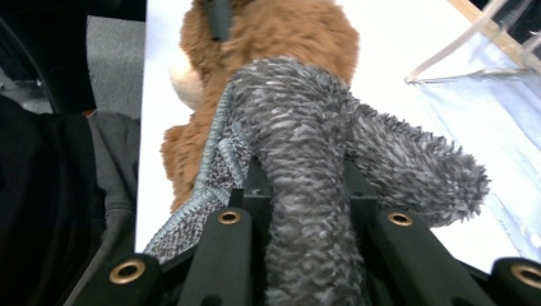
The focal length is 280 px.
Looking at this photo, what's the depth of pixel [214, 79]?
about 165 mm
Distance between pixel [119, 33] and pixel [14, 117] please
about 1400 mm
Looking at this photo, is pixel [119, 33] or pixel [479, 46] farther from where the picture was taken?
pixel [119, 33]
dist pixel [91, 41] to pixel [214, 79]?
about 1598 mm
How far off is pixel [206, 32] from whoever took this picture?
about 169 mm
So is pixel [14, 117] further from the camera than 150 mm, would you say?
yes
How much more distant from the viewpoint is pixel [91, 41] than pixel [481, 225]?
about 1153 mm
